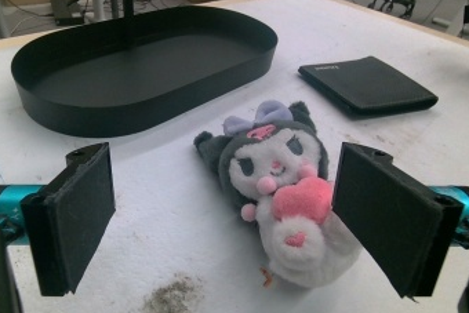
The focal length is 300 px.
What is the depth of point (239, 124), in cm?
20.0
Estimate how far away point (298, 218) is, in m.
0.140
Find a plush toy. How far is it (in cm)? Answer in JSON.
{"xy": [280, 199], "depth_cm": 14.9}
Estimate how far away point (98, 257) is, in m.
0.169
